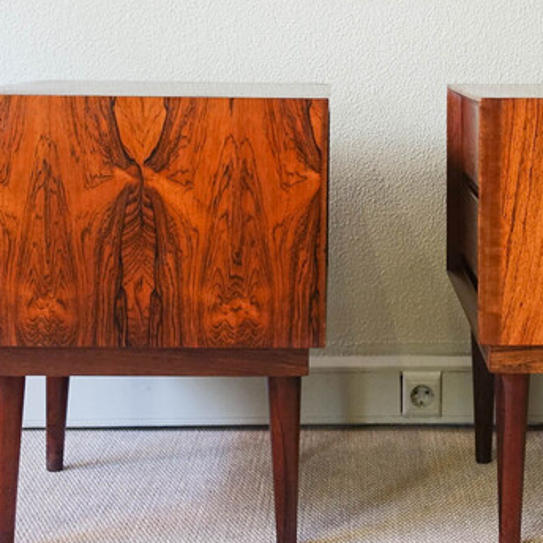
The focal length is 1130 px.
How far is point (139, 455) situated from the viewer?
1761 millimetres

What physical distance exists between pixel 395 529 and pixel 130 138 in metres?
0.60

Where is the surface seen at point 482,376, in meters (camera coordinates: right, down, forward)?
(0.30, 0.15, 1.63)

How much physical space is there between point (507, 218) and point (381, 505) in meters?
0.47

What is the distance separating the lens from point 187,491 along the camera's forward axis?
1612mm

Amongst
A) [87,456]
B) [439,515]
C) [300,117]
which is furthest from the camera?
[87,456]

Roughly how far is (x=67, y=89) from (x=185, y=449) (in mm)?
620

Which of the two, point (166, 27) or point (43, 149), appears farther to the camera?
point (166, 27)

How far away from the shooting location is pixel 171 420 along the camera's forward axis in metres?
1.85

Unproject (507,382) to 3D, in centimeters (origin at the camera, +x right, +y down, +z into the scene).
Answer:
(28, 13, 135)

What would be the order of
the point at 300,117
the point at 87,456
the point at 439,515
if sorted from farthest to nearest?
the point at 87,456 → the point at 439,515 → the point at 300,117

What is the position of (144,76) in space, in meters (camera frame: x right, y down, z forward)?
(-0.20, -0.30, 1.76)

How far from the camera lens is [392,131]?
1.75m

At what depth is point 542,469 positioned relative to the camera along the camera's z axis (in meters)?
1.64

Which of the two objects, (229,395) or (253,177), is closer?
(253,177)

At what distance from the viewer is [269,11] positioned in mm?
1726

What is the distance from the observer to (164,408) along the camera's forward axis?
1.85 meters

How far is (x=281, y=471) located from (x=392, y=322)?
0.49 meters

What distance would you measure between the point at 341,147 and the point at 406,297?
0.26 metres

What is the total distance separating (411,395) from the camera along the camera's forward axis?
180 cm

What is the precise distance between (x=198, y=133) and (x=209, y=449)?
648 mm

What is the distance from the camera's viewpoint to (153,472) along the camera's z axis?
5.54ft
